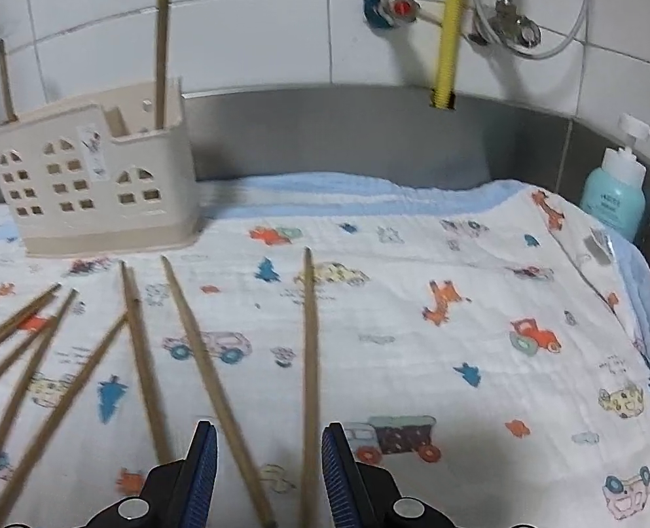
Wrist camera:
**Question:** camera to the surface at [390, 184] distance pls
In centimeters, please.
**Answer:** Approximately 45.1 cm.

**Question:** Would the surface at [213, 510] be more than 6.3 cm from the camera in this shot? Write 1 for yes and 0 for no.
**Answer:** 1

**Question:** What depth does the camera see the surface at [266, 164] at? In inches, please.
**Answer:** Approximately 17.2 in.

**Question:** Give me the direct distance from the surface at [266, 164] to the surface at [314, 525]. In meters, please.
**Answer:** Approximately 0.369 m.

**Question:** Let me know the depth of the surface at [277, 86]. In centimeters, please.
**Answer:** Approximately 40.3 cm.

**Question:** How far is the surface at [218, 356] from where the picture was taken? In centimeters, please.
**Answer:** Approximately 23.2 cm.

